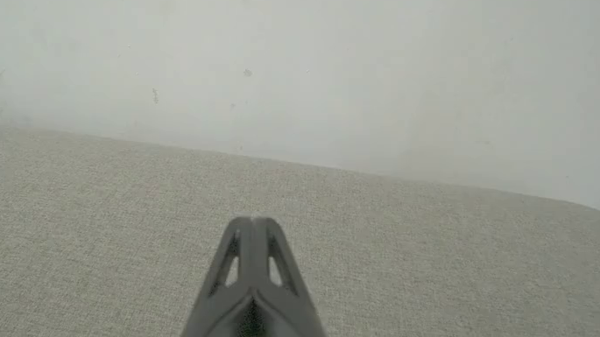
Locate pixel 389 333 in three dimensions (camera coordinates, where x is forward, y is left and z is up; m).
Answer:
(0.260, -0.054, -0.100)

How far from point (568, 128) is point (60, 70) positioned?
0.634 m

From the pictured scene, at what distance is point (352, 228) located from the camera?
0.348 metres

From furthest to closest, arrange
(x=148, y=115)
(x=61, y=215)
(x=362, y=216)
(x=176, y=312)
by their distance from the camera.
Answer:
(x=148, y=115) → (x=362, y=216) → (x=61, y=215) → (x=176, y=312)

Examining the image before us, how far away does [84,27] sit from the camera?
0.526m

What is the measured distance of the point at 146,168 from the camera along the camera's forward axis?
1.305ft

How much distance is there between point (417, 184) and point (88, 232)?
0.303 meters

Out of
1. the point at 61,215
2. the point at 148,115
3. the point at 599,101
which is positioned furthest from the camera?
the point at 148,115

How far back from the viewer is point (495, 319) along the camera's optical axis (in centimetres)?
28.3

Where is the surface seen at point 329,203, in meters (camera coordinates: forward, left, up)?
(0.380, -0.025, -0.031)

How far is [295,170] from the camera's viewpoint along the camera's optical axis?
0.430 metres

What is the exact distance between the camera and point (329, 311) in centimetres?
26.8

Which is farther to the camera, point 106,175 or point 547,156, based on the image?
point 547,156

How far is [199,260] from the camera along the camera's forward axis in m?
0.289

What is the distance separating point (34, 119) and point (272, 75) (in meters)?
0.357

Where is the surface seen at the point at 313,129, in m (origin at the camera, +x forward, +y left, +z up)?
(0.567, -0.016, 0.050)

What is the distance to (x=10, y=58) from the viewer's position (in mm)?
556

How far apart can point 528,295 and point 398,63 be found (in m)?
0.298

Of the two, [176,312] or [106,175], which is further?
[106,175]

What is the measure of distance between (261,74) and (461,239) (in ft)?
1.001

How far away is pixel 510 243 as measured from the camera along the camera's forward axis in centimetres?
36.3

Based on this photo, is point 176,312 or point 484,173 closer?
point 176,312

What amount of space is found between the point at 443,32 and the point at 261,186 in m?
0.269
